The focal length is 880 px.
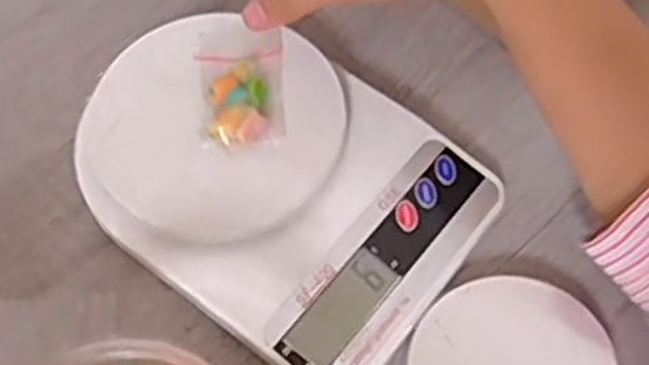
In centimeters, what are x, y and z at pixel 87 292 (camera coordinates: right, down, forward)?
(-10.5, 4.9, 39.6)

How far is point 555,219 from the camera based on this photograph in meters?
0.404

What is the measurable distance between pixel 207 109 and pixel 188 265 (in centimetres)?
7.0

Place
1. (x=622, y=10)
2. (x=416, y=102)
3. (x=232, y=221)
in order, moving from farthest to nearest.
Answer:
1. (x=416, y=102)
2. (x=232, y=221)
3. (x=622, y=10)

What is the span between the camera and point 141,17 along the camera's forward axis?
46.9 cm

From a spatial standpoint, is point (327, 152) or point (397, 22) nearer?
point (327, 152)

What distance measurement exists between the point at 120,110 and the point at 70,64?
2.90 inches

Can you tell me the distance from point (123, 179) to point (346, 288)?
0.106 metres

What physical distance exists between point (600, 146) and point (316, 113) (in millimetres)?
125

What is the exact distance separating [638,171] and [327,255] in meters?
0.133

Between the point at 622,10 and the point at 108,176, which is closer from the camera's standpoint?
the point at 622,10

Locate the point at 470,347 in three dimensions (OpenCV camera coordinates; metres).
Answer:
(0.060, 0.068, 0.363)

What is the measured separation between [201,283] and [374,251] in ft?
0.245

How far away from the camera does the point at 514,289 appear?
37.3 cm

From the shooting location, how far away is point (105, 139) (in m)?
0.391

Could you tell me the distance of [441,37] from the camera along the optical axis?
1.487 ft

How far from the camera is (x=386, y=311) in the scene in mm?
371

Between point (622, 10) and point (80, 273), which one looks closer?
point (622, 10)

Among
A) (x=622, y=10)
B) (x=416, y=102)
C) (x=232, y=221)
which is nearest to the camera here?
(x=622, y=10)

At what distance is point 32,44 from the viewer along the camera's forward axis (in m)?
0.459

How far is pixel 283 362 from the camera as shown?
1.183 ft

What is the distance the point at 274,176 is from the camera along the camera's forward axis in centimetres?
37.9

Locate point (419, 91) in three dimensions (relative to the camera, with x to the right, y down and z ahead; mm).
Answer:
(48, -46, 441)
